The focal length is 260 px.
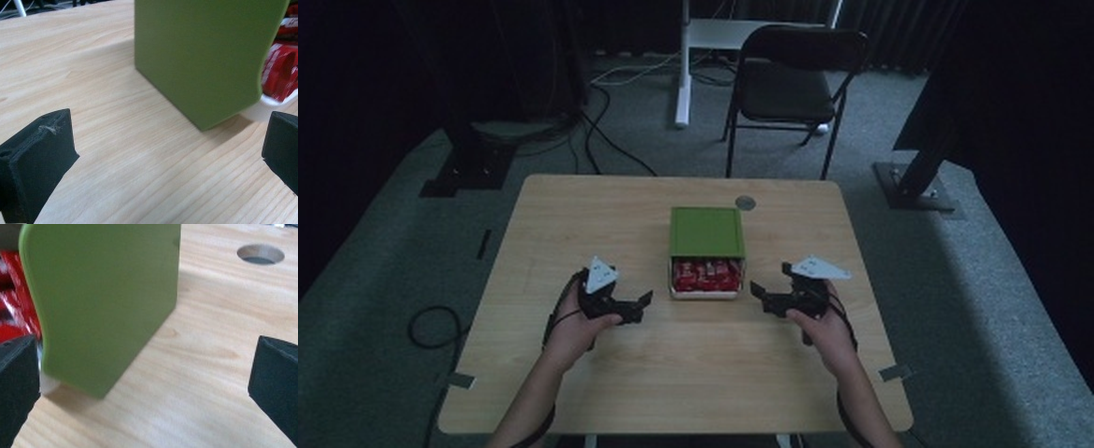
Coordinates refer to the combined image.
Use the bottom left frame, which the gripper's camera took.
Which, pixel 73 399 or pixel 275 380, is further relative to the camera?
pixel 73 399

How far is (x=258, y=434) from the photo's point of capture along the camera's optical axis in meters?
0.165

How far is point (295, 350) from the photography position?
84mm

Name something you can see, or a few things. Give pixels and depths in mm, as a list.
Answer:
- green box (104, 284): 136 mm

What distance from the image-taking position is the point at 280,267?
11.74 inches

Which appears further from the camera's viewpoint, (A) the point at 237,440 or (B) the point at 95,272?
(A) the point at 237,440

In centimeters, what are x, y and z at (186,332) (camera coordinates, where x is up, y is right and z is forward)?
(0.3, 3.1, 22.9)

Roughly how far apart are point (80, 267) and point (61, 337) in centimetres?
3.3

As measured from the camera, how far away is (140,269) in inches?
6.49

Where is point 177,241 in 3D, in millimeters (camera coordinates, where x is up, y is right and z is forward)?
(72, 21, 201)

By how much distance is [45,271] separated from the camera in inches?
3.84

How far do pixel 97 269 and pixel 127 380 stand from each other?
94 millimetres

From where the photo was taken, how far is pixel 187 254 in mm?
328

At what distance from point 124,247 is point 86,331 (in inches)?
1.98

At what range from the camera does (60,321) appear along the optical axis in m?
0.115

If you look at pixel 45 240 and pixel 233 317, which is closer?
pixel 45 240

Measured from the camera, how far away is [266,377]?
0.295 ft

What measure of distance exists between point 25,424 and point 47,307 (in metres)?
0.104
